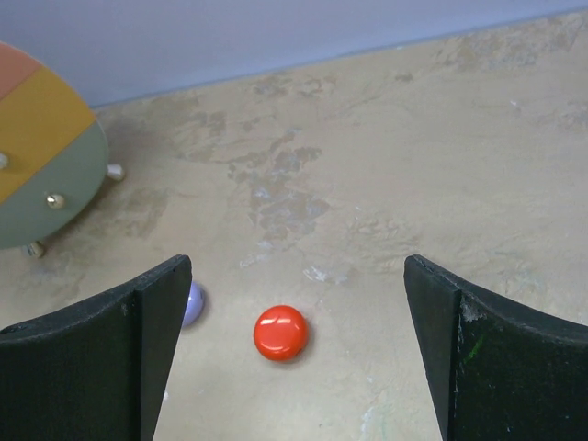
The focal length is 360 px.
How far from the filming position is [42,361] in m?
0.064

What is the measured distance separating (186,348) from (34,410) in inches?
12.26

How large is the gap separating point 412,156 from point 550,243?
15.7cm

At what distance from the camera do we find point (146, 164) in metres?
0.540

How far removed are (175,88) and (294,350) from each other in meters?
0.547

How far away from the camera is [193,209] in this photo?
45.8 cm

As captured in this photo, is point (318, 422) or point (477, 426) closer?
point (477, 426)

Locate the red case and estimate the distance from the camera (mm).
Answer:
[280,333], 310 mm

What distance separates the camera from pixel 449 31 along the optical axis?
489 mm

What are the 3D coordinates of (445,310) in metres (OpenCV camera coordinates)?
(0.044, 0.026, 0.109)

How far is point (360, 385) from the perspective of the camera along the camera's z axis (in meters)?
0.291

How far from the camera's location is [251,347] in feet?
1.105

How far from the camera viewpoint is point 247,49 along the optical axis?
0.576 meters

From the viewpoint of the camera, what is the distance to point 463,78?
17.04 inches

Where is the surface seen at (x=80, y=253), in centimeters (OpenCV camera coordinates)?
(-29.6, 3.7, 48.2)

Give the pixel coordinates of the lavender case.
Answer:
(191,304)

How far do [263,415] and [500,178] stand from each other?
1.015 feet

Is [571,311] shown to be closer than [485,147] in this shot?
Yes

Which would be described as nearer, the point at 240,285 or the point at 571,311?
the point at 571,311
